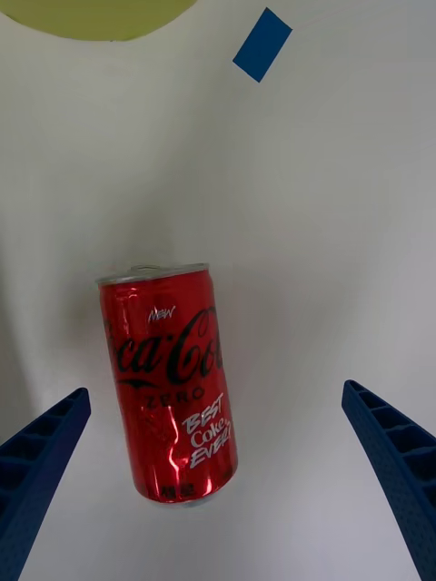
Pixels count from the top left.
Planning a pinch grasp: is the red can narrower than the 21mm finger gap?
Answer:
Nope.
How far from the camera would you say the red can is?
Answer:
147mm, roughly.
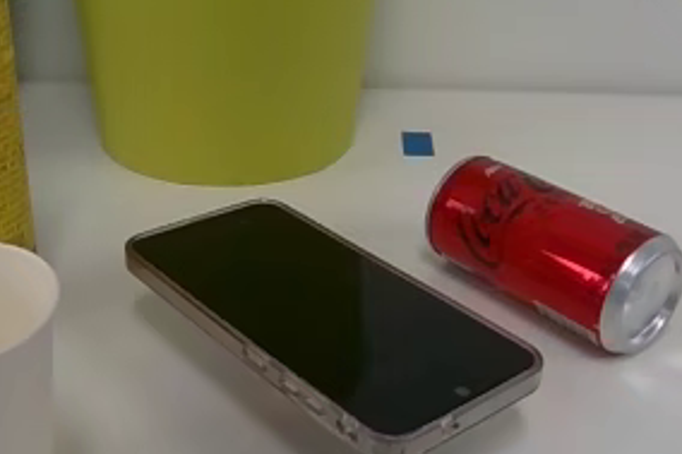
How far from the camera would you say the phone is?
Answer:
339mm, roughly.
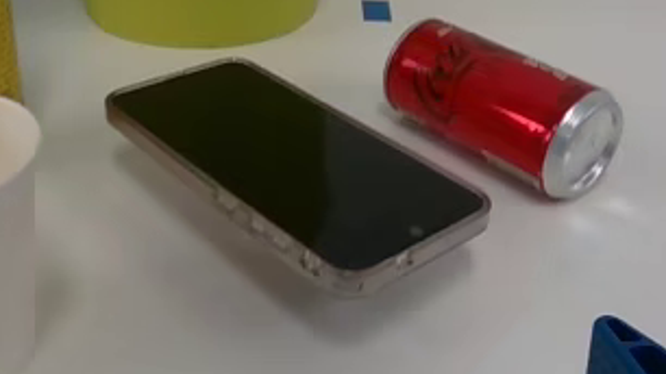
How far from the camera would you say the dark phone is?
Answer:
330mm, roughly.
